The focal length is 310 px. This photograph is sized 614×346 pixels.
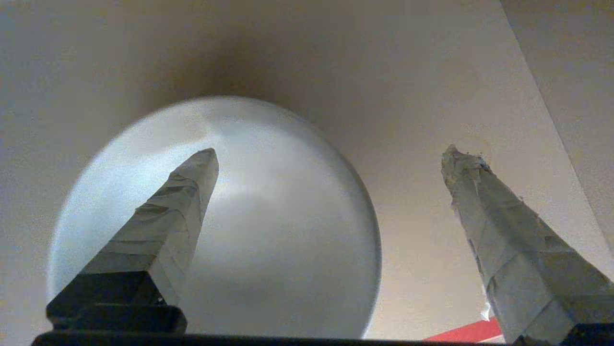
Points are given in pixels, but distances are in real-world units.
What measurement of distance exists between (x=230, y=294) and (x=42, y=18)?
0.666 ft

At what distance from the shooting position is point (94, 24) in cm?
19.0

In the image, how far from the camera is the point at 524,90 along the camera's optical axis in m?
0.19

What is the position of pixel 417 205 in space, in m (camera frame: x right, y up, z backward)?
(0.064, -0.019, -0.182)

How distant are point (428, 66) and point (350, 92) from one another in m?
0.05

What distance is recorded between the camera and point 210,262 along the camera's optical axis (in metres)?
0.17

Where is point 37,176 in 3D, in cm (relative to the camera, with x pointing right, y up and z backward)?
(-16.2, -0.2, -18.3)

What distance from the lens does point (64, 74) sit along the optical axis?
187 millimetres

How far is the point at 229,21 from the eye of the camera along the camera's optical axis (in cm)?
19.1

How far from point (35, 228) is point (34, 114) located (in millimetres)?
68

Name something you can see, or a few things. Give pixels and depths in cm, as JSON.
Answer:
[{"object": "white bowl", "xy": [269, 230], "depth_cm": 16.9}]

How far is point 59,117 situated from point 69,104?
0.01 m

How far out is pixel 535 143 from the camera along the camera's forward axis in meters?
0.18

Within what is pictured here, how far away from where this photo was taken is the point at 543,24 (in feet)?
0.59

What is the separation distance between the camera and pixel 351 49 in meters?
0.19
